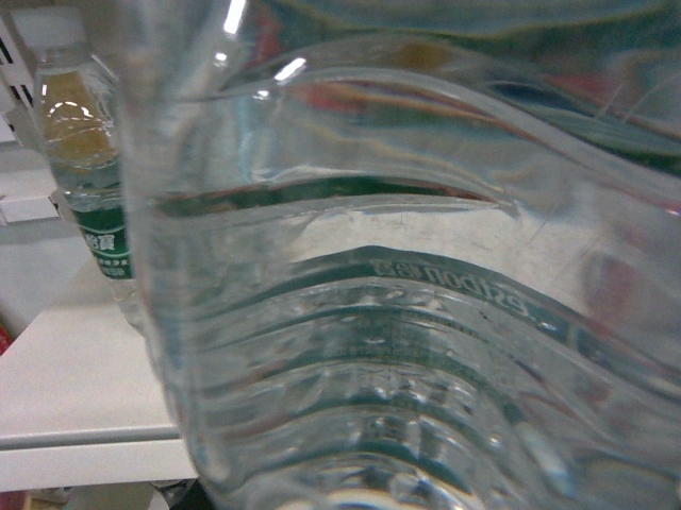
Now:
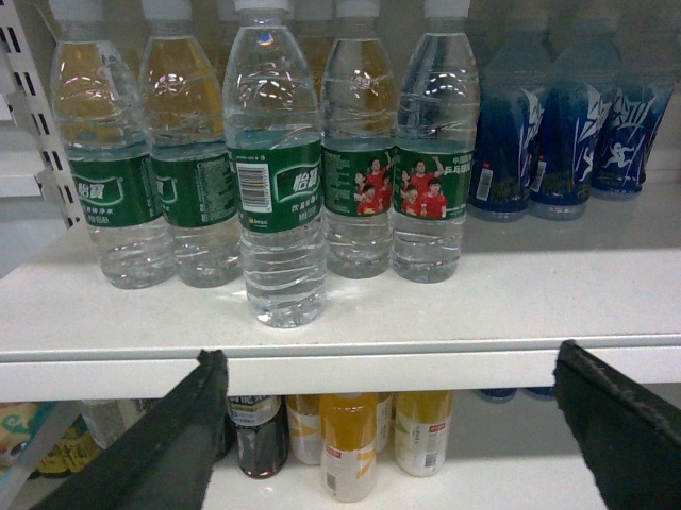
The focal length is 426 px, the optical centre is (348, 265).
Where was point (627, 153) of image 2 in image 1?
out of view
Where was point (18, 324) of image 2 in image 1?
[44, 393]
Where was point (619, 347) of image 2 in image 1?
out of view
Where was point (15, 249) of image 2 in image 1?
[43, 269]
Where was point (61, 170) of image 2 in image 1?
hidden
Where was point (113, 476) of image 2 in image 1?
on the gripper
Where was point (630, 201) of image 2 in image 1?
out of view
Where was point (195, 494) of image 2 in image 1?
on the gripper
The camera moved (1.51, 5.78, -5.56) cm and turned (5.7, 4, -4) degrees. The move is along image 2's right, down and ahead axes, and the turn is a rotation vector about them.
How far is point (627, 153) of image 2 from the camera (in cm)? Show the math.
In image 1: out of view, so can't triangulate
Depth ~ 51.8 cm
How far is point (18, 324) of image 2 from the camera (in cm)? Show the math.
In image 1: (44, 393)
Lens distortion: small
With the camera's turn undone = (44, 393) rotated by (-5.7, -4, 4) degrees = (-26, 425)
Disparity in y = 425 - 324 = 101 px
Pixels from centre = 425 - 265 = 160 px
Depth = (focal length * move down - pixels from centre * move ahead) / disparity = (426 * 5.78 - 160 * (-5.56)) / 101 = (2462.28 - (-889.6)) / 101 = 3351.88 / 101 = 33.2 cm
